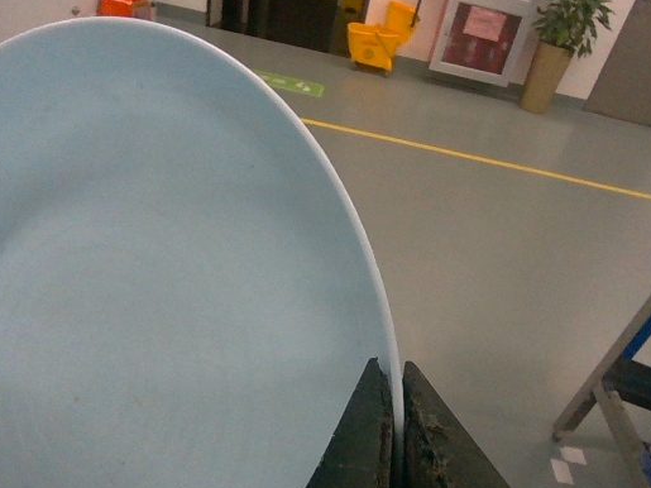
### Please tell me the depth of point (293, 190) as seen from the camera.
Its depth is about 10.9cm.

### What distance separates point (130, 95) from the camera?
Around 13.3cm.

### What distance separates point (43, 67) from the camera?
About 13.5cm.

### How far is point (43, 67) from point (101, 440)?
Roughly 9.8cm.

